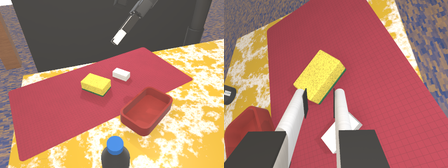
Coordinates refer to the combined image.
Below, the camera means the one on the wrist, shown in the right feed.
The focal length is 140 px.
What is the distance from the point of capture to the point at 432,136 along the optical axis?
7.59 inches

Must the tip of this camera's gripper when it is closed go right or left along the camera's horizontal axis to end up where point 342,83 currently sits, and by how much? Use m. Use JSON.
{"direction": "right", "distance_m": 0.027}

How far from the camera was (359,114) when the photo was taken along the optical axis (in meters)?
0.244

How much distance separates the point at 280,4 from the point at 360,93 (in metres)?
2.311

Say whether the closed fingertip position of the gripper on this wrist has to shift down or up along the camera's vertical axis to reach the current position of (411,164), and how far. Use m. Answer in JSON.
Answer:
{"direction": "down", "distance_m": 0.099}

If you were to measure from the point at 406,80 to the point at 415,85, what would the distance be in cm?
1.5

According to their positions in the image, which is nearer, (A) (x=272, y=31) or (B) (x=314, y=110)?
(B) (x=314, y=110)

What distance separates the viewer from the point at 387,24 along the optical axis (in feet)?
0.946

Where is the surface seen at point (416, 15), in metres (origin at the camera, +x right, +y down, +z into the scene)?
(0.629, -0.541, 1.080)

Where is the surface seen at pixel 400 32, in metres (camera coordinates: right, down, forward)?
(0.127, -0.101, 0.270)

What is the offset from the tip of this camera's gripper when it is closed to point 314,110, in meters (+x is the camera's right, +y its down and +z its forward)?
(-0.031, 0.041, 0.161)

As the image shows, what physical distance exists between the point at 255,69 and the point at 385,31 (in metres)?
0.380

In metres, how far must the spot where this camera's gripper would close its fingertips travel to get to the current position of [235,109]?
0.387

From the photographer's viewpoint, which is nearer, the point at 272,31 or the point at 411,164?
the point at 411,164

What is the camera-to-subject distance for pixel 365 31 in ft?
0.998

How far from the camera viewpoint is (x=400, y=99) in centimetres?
22.6

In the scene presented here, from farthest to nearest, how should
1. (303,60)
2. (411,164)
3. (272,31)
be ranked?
1. (272,31)
2. (303,60)
3. (411,164)

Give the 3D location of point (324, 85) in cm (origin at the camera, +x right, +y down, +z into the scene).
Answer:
(-2.1, 0.2, 26.1)

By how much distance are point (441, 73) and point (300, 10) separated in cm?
90.7

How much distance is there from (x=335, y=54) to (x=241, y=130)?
0.301 metres

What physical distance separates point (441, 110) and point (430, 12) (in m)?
1.163

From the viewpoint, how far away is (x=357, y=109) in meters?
0.250

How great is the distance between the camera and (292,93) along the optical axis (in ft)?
1.075

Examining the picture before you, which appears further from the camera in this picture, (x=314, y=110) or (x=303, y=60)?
(x=303, y=60)

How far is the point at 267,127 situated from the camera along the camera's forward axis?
0.292m

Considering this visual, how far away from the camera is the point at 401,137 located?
0.207m

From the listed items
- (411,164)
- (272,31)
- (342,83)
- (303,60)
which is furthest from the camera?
(272,31)
